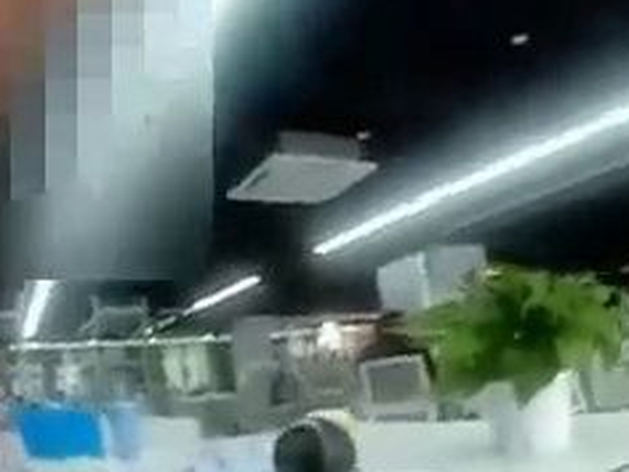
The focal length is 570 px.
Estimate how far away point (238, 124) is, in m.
3.844
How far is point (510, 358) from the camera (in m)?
0.875
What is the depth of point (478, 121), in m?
4.185
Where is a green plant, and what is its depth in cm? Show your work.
Pixel: (521, 324)
Endpoints: (435, 364), (614, 288)
Apparent size = sqrt((614 - 435)^2 + (364 - 288)^2) = 194 px
Real size: about 32.5 cm
Distance = focal length * real size / apparent size = 570 * 32.5 / 194 = 95.5 cm
